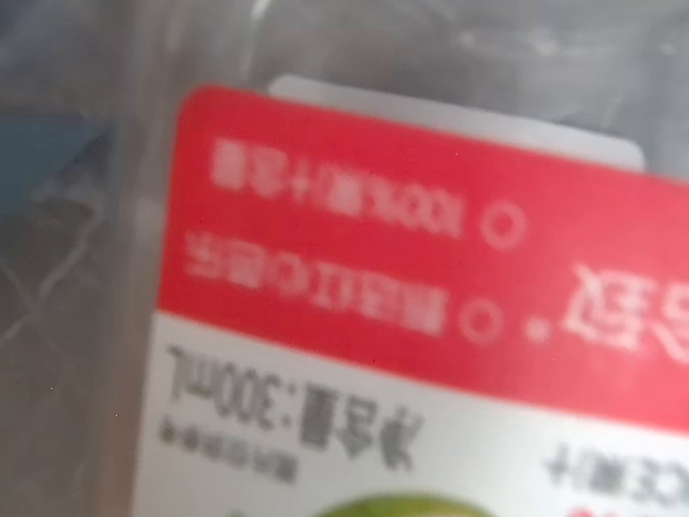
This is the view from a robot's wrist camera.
How far into the scene is the spot at pixel (67, 202), counting from the camera? Tell me briefly.
Answer:
Roughly 4 inches.
What is the distance between the camera and the spot at pixel (88, 220)? Tell me briefly.
Answer:
4 inches.
Work out how far the spot at pixel (40, 242) is from the spot at pixel (78, 508). Answer in a sentence.
Answer:
My estimate is 2 inches.
Tell me the distance from the camera to the spot at pixel (67, 497). Answer in a sentence.
Answer:
I'd say 4 inches.
What's the distance from my viewpoint to the spot at pixel (5, 470)? Answer in a sentence.
Answer:
It's 4 inches away.
What's the distance to the spot at pixel (78, 508) from the camera position? Answer in a sentence.
Answer:
The spot at pixel (78, 508) sits about 4 inches away.
From this vantage point, how far off is the spot at pixel (40, 242)? Answer in a sentence.
Answer:
The camera is 4 inches from the spot at pixel (40, 242).
